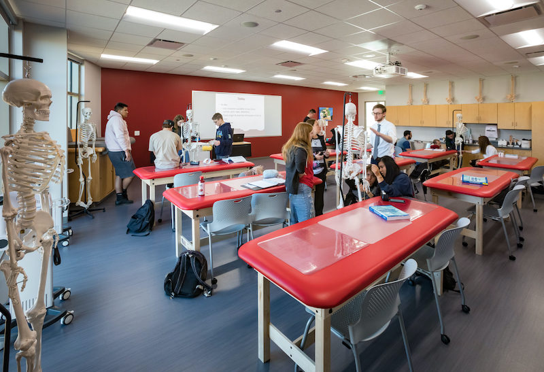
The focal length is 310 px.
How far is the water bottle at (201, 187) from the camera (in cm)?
299.8
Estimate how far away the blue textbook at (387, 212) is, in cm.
232.6
